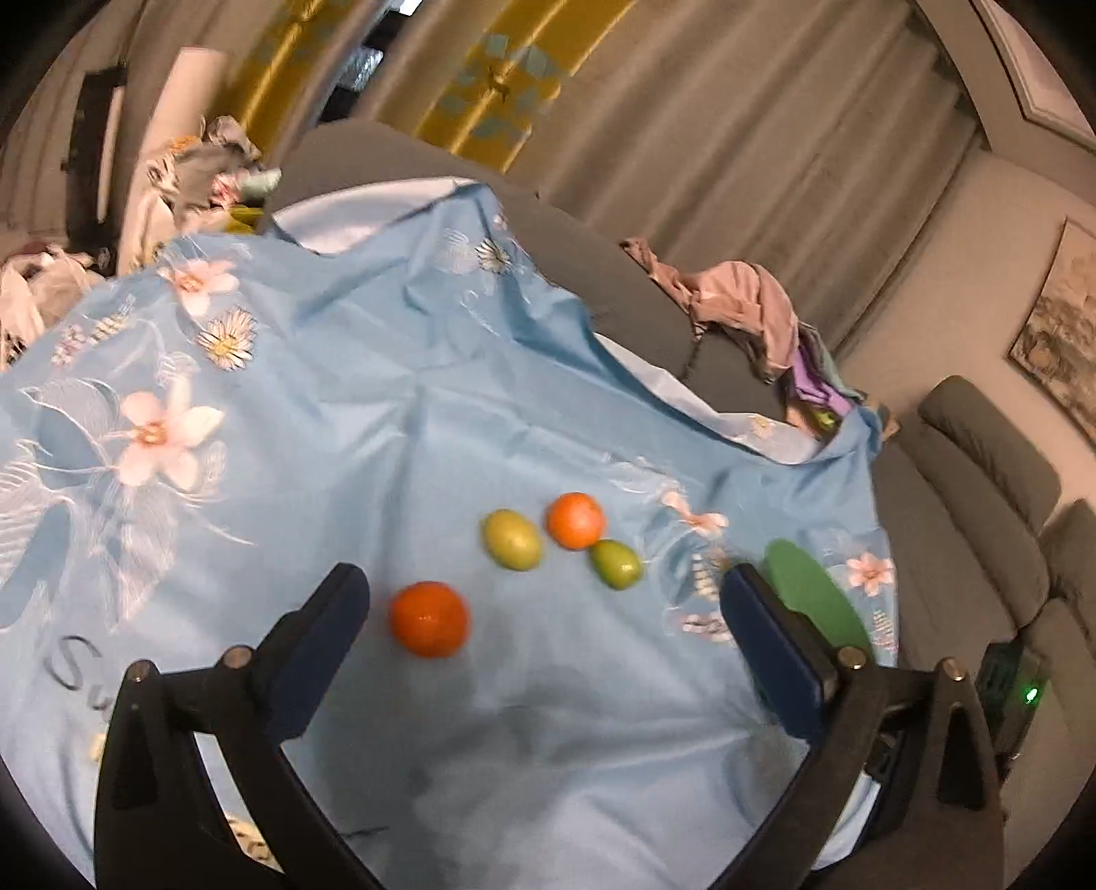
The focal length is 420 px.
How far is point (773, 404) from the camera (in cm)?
79.3
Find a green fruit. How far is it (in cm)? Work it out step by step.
Location: (615, 563)
Edge pixels: (597, 541), (634, 584)
Span in pixels = √((634 − 597)² + (584 − 541)²) = 57 px
Actual span ≈ 4.6 cm
Distance from the camera = focal length × actual span ÷ span in pixels = 420 × 4.6 ÷ 57 = 33.9 cm
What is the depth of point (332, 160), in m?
0.45
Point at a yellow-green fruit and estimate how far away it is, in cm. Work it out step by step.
Location: (512, 539)
Edge pixels: (512, 510), (512, 569)
Span in pixels = 569 − 510 = 59 px
Actual span ≈ 4.0 cm
Distance from the camera = focal length × actual span ÷ span in pixels = 420 × 4.0 ÷ 59 = 28.5 cm
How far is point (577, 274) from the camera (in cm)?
61.4
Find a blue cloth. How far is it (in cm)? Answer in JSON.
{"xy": [329, 384], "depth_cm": 28.5}
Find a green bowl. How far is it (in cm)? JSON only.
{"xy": [816, 596], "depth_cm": 38.3}
